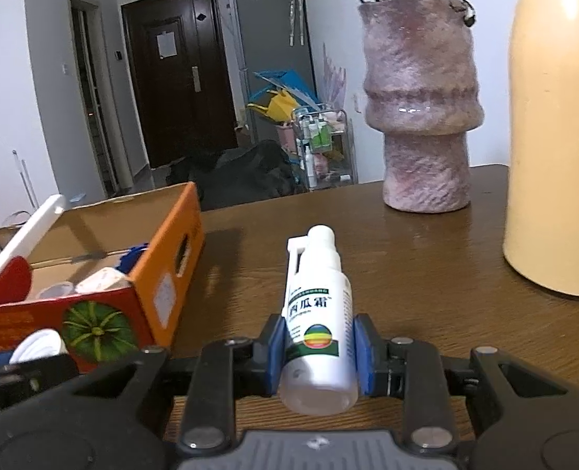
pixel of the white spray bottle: (318,315)
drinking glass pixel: Not visible
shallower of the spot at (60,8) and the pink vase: The pink vase
